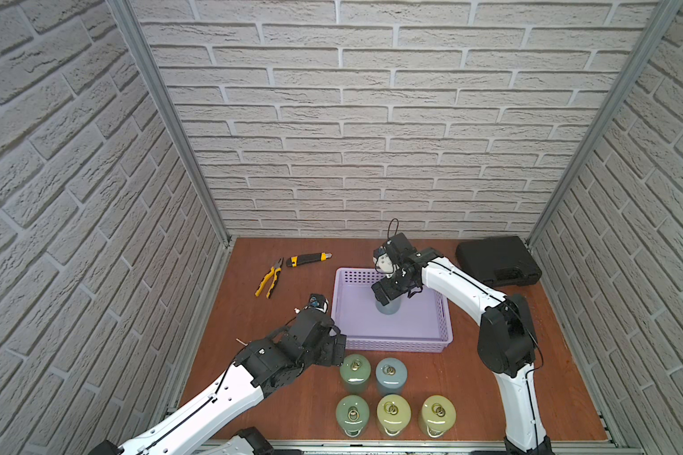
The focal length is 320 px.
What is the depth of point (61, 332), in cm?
58.5
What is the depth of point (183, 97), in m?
0.869
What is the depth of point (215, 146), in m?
0.972
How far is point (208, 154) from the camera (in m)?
1.002
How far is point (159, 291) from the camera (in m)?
0.872
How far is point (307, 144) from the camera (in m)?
0.972
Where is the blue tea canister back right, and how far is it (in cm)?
(391, 373), 80.9 cm
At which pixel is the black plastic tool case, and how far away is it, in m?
(505, 261), 1.100 m
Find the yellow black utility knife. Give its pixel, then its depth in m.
(291, 262), 1.139 m
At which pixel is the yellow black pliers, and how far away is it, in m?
(274, 272), 1.106 m
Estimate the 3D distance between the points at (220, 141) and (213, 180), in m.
0.156
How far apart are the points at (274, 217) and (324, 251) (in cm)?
22.4
